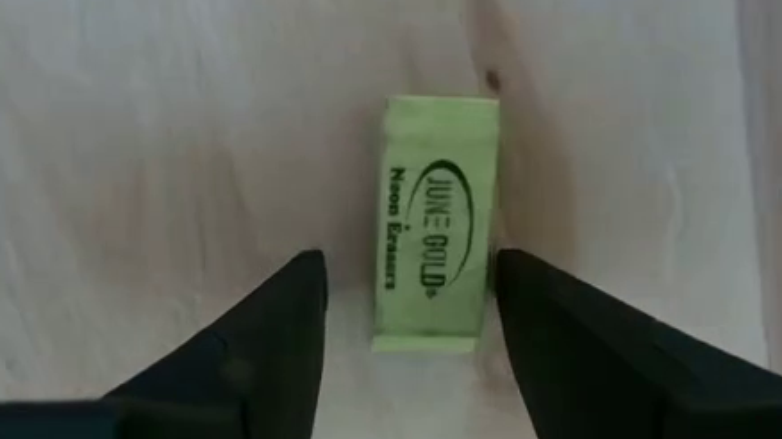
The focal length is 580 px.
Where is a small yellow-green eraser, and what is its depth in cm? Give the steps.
Position in the image: (436, 227)
Opposite edges: (430, 349), (441, 97)
Size in the image = sqrt((441 - 430)^2 + (349 - 97)^2) = 252 px
Real size ≈ 4.4 cm
Depth = focal length * real size / size in the image = 580 * 4.4 / 252 = 10.1 cm
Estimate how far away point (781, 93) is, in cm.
9.5
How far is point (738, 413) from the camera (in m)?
0.048
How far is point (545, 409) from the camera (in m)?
0.085
